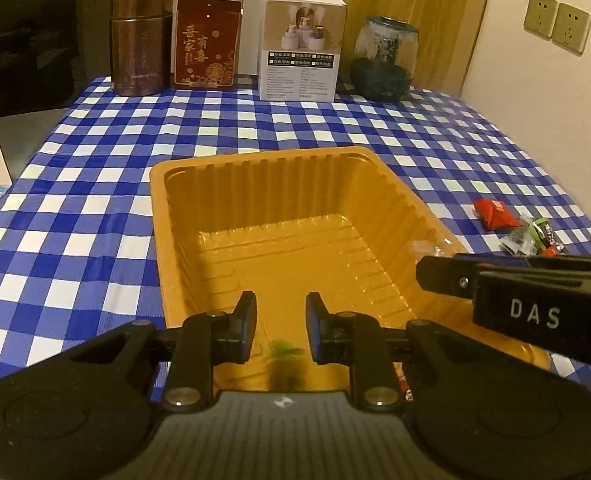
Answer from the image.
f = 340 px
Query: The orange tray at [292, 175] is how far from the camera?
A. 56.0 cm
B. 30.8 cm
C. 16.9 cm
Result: B
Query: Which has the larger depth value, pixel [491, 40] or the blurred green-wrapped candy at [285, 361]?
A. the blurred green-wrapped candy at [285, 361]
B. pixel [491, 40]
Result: B
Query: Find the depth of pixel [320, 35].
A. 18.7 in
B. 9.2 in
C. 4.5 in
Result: A
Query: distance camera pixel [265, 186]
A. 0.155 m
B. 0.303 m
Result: B
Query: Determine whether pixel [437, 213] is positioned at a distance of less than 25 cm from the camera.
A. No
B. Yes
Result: A
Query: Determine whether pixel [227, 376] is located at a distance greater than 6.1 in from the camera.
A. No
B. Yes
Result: B
